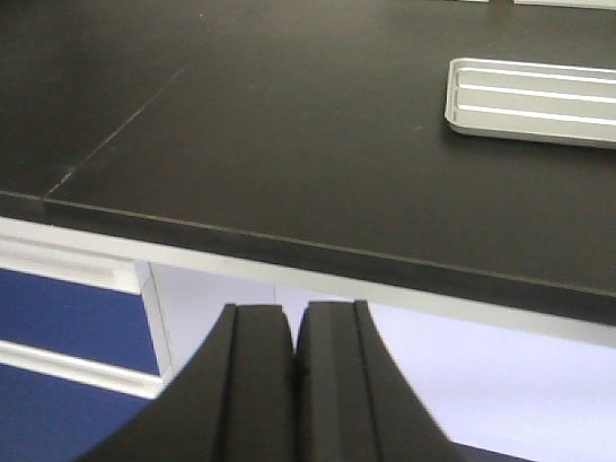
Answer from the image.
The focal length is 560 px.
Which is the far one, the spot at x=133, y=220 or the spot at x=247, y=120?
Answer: The spot at x=247, y=120.
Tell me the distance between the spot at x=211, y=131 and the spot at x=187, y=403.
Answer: 38.9 cm.
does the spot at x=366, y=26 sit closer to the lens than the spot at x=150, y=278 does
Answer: No.
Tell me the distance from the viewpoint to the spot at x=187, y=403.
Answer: 8.4 cm.
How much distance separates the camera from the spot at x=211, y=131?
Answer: 45.3 cm.
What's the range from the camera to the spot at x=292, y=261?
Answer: 35.8 cm.
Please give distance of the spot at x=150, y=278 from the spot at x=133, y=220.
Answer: 10.1 cm.
